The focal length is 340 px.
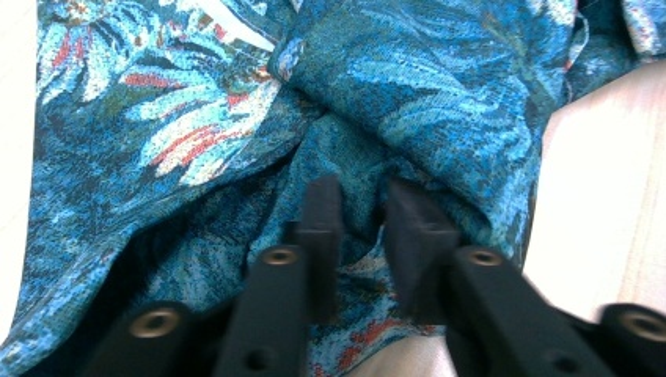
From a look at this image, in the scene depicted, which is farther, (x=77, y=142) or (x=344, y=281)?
(x=77, y=142)

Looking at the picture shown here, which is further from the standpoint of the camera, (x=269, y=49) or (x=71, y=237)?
(x=269, y=49)

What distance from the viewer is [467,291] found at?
0.062m

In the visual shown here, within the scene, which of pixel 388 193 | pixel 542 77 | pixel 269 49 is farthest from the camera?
pixel 269 49

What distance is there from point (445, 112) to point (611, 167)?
0.088m

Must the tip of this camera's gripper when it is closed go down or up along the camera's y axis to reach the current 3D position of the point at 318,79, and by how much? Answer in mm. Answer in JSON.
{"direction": "up", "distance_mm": 39}

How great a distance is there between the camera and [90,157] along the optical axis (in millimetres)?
113

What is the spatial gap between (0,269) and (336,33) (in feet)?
0.380

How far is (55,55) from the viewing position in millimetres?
133

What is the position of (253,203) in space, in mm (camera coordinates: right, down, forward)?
(-25, 5, 107)

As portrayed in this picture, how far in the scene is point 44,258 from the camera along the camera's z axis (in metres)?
0.098

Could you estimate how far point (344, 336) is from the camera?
9.1 cm

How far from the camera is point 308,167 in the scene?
0.101 metres

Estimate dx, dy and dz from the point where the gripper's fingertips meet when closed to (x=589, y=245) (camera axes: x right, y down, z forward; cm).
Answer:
(7.9, 1.2, 0.3)

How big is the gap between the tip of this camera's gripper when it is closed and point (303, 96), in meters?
0.043

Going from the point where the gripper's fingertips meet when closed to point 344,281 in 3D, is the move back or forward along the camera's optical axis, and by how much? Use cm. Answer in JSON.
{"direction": "back", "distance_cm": 2.1}

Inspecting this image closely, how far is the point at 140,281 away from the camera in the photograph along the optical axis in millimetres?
98

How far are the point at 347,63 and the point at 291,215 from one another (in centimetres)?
4.5

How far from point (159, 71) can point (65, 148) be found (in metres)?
0.042

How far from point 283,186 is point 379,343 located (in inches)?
2.08

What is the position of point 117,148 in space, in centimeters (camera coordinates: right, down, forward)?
(-7.3, -1.4, 11.4)

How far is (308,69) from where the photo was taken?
99 mm

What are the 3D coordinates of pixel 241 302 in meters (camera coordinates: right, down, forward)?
(-0.016, 0.020, 0.060)

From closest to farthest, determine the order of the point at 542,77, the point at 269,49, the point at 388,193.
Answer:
the point at 388,193 < the point at 542,77 < the point at 269,49

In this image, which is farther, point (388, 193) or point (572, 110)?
point (572, 110)

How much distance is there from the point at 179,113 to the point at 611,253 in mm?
158

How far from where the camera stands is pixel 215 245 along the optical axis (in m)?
0.100
